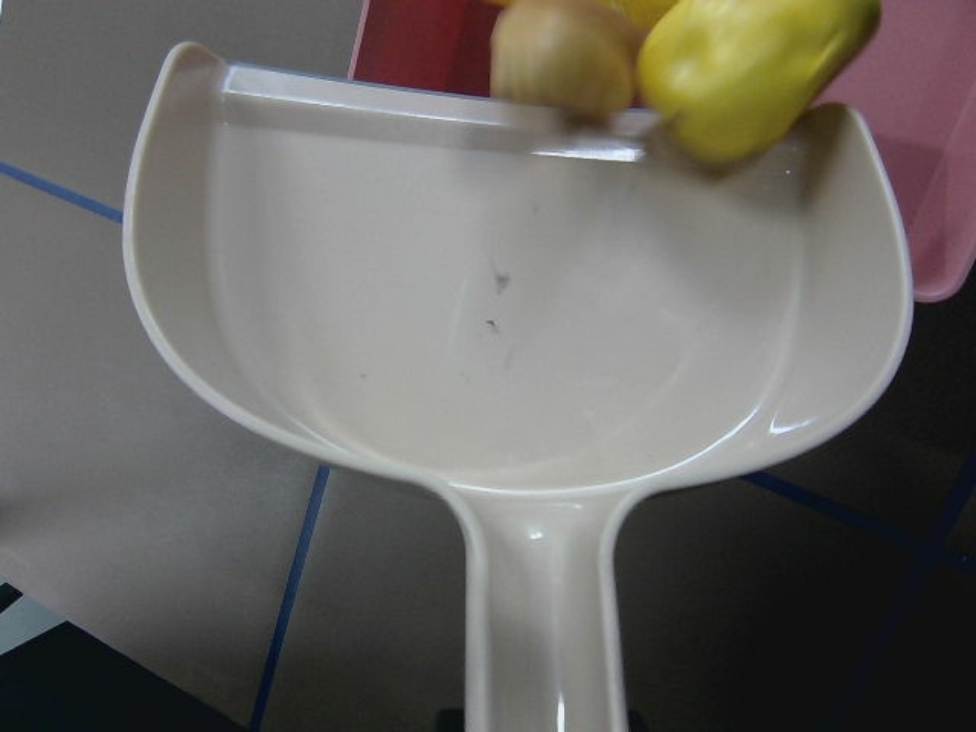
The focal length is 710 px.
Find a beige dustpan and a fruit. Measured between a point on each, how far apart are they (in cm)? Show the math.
Beige dustpan: at (536, 336), depth ≈ 24.0 cm
Fruit: at (748, 67), depth ≈ 22.2 cm
Gap in the image plane ≈ 10.6 cm
Depth gap = 24.0 - 22.2 = 1.8 cm
Distance = √(gap in the image plane² + depth gap²) = √(10.6² + 1.8²) = 10.8 cm
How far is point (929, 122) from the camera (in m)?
0.38
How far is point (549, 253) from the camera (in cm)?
24.9
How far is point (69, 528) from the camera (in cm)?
65.9
